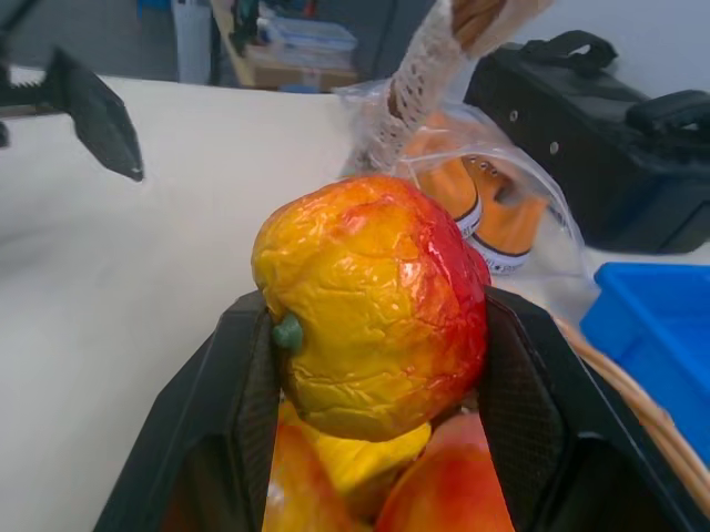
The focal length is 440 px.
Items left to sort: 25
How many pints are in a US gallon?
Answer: There are 8 US pints in a US gallon.
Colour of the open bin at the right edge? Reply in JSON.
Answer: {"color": "blue"}
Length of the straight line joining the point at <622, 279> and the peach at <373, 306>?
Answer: about 34.1 cm
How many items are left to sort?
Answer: 25 items
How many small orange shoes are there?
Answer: Two shoes
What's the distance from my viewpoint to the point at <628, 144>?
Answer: about 44.3 cm
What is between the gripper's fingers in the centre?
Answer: It is a wrinkled, round yellow and red fruit that looks artificial.
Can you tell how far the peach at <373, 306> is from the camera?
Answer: about 7.3 cm
